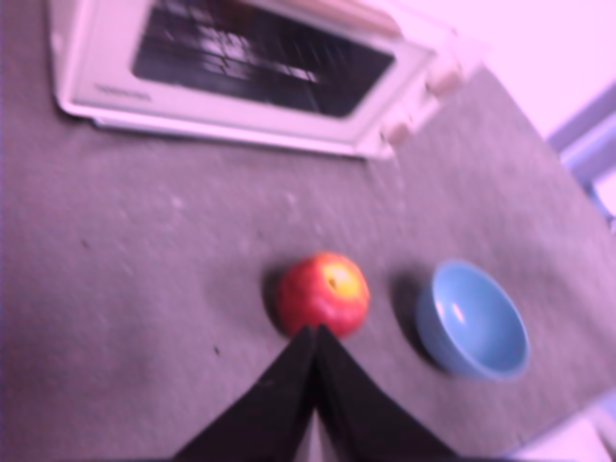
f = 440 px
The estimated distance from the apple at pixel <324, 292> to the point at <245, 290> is 7.6 centimetres.
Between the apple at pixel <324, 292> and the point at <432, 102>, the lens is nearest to the apple at pixel <324, 292>.
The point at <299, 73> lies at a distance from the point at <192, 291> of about 21.3 centimetres.
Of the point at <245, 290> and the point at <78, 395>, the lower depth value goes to the point at <78, 395>.
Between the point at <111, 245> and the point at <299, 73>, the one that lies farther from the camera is the point at <299, 73>.
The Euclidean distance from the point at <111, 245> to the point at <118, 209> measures 3.5 centimetres.
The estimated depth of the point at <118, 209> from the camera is 34.9 centimetres.
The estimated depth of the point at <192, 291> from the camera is 34.4 centimetres.
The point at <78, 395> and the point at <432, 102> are 42.2 centimetres apart.
